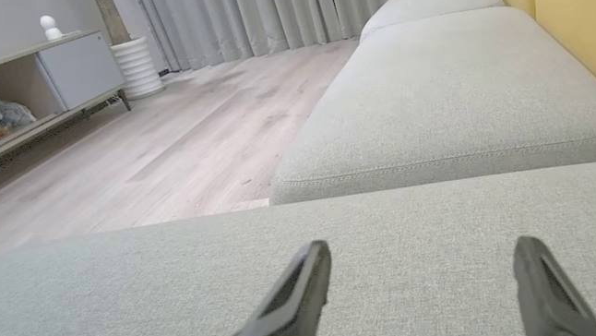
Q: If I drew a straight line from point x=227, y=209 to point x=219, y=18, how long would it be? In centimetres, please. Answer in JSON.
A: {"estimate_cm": 286.7}
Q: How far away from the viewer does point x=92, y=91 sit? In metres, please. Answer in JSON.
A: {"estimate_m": 3.004}
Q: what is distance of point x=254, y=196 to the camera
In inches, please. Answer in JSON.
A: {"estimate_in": 59.8}
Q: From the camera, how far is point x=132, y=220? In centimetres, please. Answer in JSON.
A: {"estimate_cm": 162.5}
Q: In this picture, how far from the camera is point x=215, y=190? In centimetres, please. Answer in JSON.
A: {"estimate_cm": 165.7}
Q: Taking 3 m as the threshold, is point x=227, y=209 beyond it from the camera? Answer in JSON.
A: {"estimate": false}
